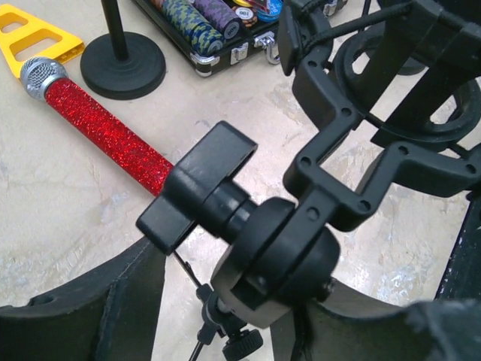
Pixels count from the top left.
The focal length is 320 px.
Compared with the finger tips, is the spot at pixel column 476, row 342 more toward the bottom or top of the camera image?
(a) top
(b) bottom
b
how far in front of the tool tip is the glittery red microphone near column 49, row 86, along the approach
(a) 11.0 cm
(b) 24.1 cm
b
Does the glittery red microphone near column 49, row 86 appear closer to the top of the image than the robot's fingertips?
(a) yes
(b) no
a
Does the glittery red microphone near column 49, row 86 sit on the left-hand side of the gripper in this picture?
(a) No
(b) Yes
b
